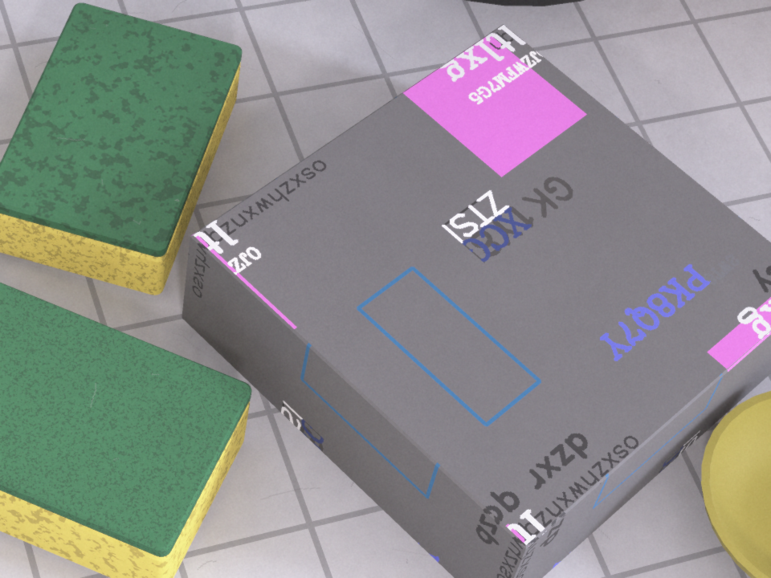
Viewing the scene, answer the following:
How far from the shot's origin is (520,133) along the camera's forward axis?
2.414 ft

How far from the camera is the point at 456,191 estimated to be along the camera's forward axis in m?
0.716

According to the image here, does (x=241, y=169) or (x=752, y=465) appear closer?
(x=752, y=465)

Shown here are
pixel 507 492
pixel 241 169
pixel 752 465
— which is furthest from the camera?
pixel 241 169

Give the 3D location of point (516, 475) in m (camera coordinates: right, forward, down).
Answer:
(0.043, 0.650, 0.061)

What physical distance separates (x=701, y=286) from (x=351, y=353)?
0.430 ft

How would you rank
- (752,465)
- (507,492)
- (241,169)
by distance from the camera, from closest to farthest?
(507,492), (752,465), (241,169)

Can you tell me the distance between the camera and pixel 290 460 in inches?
27.63

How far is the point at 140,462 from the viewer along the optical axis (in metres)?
0.653

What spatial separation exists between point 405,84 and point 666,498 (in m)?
0.207

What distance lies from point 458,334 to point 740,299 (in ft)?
0.343

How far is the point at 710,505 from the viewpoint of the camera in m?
0.688

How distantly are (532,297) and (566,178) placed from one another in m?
0.056

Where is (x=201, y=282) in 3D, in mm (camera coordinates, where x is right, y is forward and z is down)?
(-65, 702, -2)

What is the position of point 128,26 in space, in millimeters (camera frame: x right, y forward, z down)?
(-99, 767, -101)

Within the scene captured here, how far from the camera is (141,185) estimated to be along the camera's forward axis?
0.724 m

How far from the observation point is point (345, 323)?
67.6 centimetres

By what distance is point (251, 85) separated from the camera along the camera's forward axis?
31.47 inches

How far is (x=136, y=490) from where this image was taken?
2.121ft

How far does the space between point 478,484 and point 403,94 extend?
0.166 metres

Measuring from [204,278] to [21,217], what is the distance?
0.072 m

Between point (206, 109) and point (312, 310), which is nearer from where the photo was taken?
point (312, 310)
